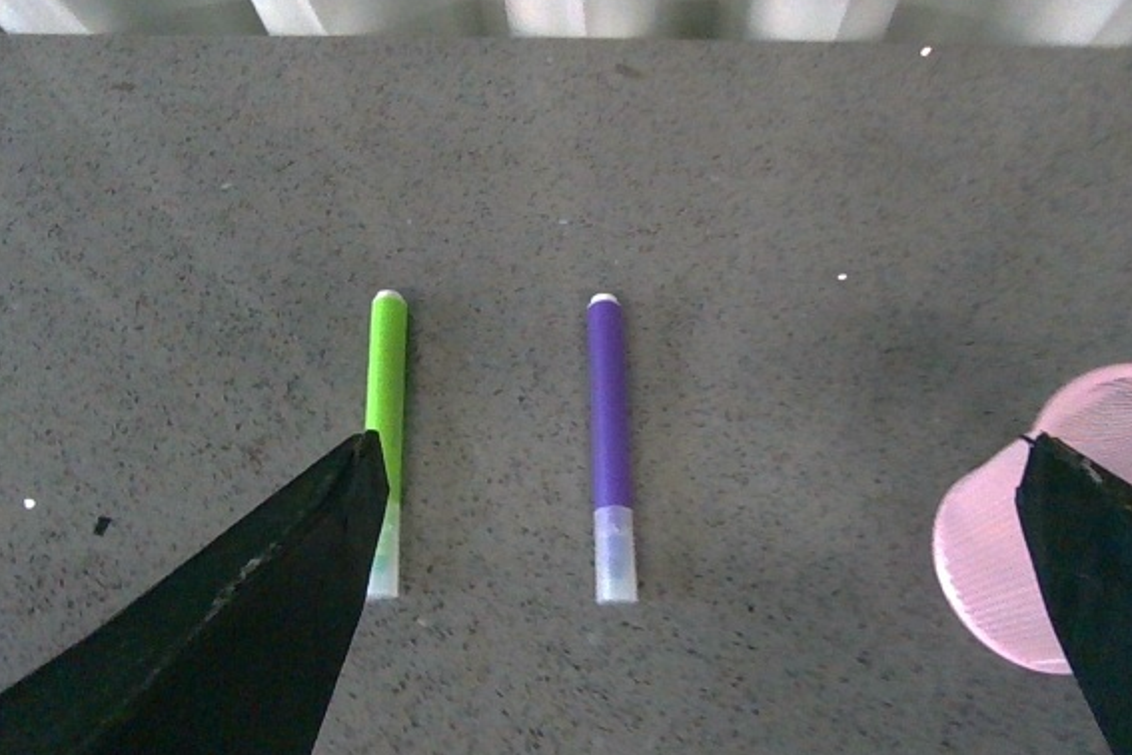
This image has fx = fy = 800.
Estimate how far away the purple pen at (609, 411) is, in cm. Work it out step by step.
Real size ≈ 13.1 cm
Edges: (606, 294), (616, 601)
Size in the image = √((616 − 606)² + (601 − 294)²) = 307 px
Depth = focal length × real size ÷ size in the image = 800 × 13.1 ÷ 307 = 34.1 cm
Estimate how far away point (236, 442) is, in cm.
33.6
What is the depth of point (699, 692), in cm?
29.0
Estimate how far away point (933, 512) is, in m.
0.33
